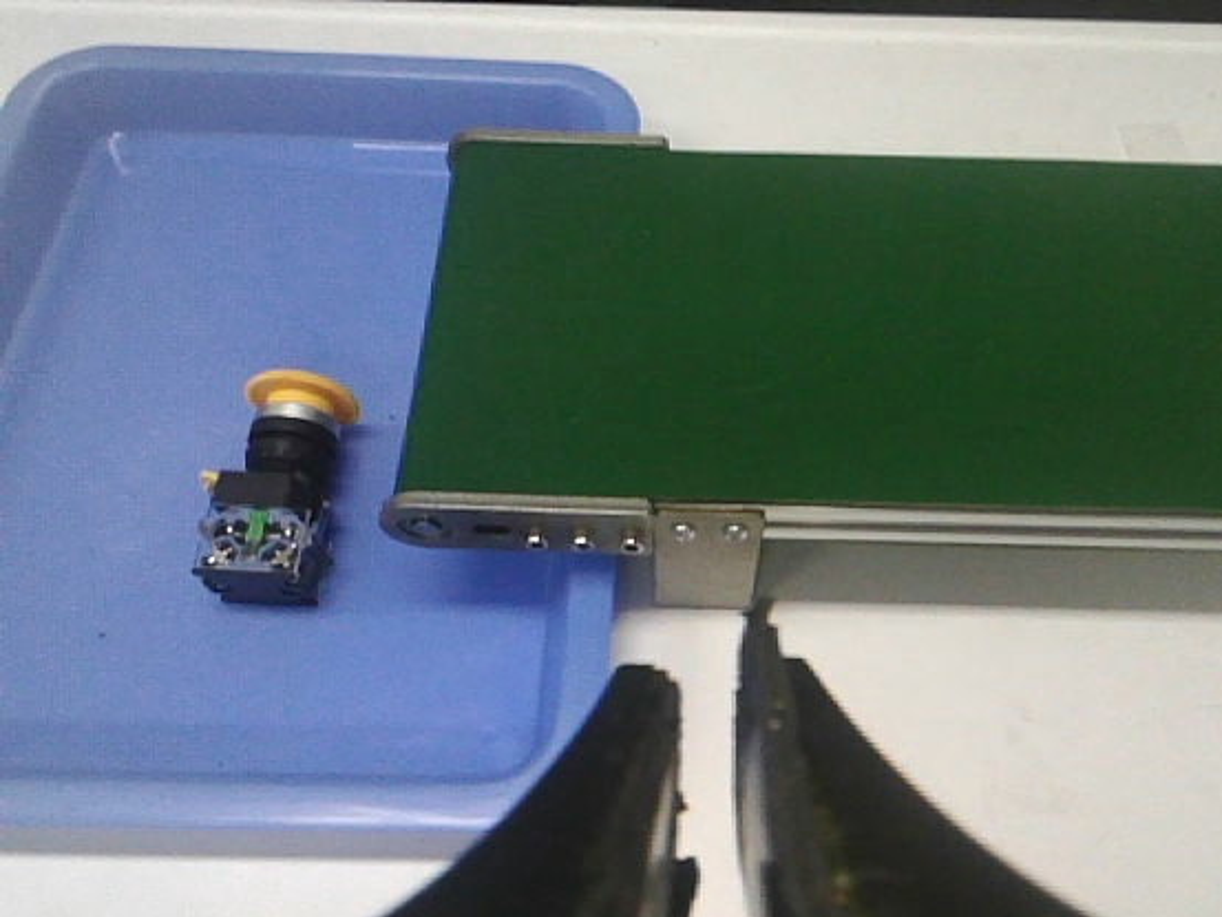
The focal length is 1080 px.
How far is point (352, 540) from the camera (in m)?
0.383
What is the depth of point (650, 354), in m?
0.350
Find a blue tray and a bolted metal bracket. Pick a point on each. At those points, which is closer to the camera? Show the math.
Blue tray: at (224, 215), depth ≈ 45.9 cm
Bolted metal bracket: at (703, 542), depth ≈ 33.4 cm
Comparison: 33.4 < 45.9
Answer: bolted metal bracket
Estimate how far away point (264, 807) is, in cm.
30.9
